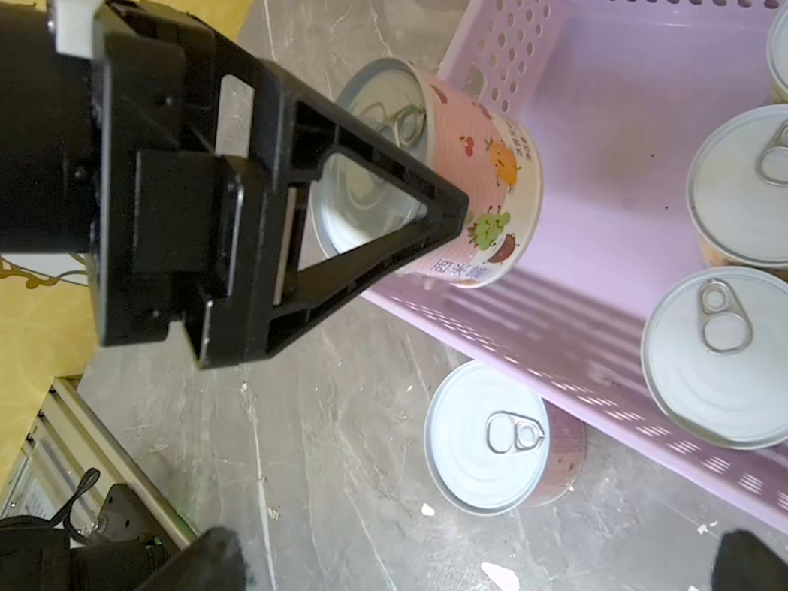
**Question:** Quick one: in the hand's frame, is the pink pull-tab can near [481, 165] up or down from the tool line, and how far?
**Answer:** Up 3.5 centimeters.

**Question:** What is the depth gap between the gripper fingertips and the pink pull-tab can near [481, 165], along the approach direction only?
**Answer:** Approx. 12.2 centimeters.

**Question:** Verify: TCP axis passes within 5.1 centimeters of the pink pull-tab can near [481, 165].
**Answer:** Yes.

